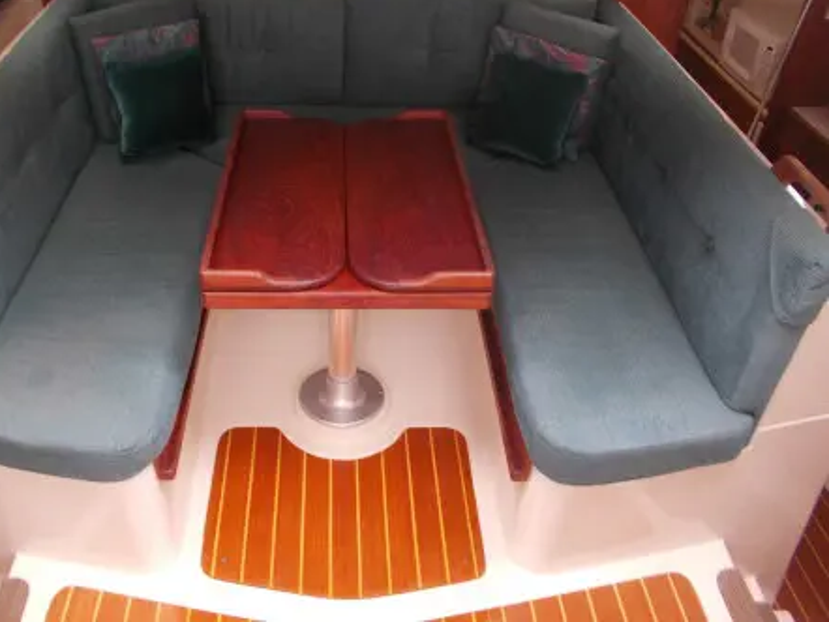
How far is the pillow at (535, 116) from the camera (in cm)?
249.5
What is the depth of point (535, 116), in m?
2.44
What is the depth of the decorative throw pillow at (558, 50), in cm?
258.0
